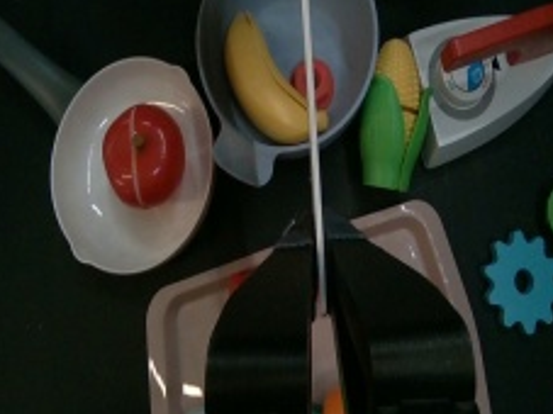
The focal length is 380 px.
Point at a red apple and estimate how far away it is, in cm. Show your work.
Location: (147, 152)
Endpoints: (103, 157), (183, 157)
Apparent size = 183 - 103 = 80 px
Physical size ≈ 5.4 cm
Depth = focal length · physical size / apparent size = 380 · 5.4 / 80 = 25.6 cm
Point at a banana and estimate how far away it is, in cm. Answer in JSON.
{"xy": [261, 81], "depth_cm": 27.7}
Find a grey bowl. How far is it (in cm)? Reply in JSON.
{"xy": [291, 20], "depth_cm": 31.2}
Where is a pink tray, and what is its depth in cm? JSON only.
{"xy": [186, 312], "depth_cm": 28.6}
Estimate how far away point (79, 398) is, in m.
0.278
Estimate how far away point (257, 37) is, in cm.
28.5
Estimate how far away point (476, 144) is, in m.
0.291
